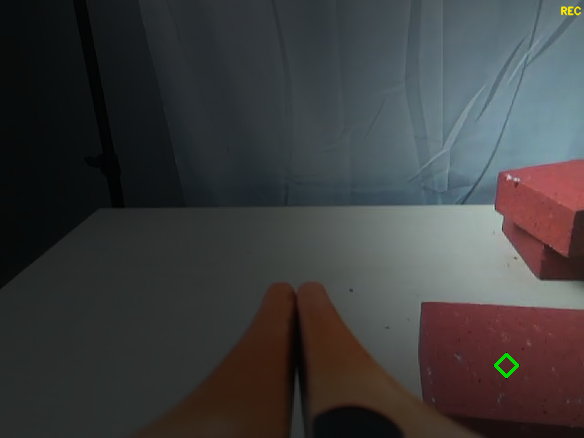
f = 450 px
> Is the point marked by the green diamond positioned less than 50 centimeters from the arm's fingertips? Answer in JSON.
{"answer": true}
